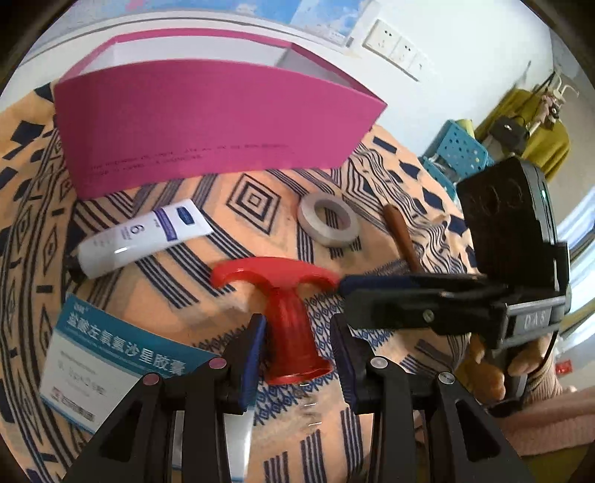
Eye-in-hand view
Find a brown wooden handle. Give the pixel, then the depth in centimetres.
x=402, y=238, 22.8 centimetres
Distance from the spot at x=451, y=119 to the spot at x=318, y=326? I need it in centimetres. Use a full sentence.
The distance of the spot at x=318, y=326 from the spot at x=451, y=119 is about 99.9 centimetres.
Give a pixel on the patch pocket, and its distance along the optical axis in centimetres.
I'd need a view that shows the patch pocket, and this one doesn't.
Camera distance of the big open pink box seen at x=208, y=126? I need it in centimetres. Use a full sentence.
From the lens, the big open pink box seen at x=208, y=126 is about 13.7 centimetres away.
